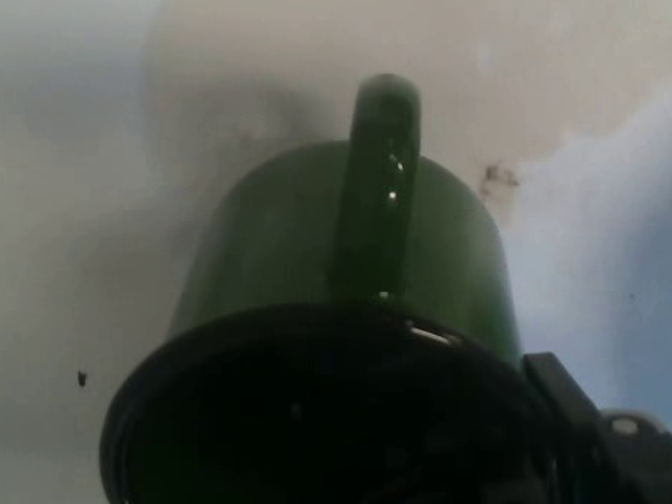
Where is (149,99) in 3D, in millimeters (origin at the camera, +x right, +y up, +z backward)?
(-50, 41, -244)

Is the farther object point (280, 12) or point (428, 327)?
point (280, 12)

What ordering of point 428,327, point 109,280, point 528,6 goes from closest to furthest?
point 428,327
point 528,6
point 109,280

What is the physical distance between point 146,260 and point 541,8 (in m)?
0.129

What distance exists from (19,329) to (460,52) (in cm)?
15.0

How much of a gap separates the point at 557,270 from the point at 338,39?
8.9 cm

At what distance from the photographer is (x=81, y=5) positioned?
238mm

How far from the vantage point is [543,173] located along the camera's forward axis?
0.243 m

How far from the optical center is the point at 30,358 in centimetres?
27.0

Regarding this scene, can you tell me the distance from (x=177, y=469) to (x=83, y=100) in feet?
0.376

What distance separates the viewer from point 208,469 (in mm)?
183

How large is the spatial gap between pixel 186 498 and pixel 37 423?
0.117m

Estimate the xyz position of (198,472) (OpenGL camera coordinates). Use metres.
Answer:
(-0.028, -0.044, -0.181)

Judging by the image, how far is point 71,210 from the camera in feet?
0.837

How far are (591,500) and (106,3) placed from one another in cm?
17.5

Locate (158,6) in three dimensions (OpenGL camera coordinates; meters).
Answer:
(-0.046, 0.064, -0.236)

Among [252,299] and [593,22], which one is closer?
[252,299]

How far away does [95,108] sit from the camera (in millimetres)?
246

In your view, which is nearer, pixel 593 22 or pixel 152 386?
pixel 152 386

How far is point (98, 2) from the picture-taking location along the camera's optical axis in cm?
23.7

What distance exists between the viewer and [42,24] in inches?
9.44

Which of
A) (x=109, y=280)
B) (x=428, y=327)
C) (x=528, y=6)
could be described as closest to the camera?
(x=428, y=327)

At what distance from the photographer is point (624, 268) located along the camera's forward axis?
250 mm
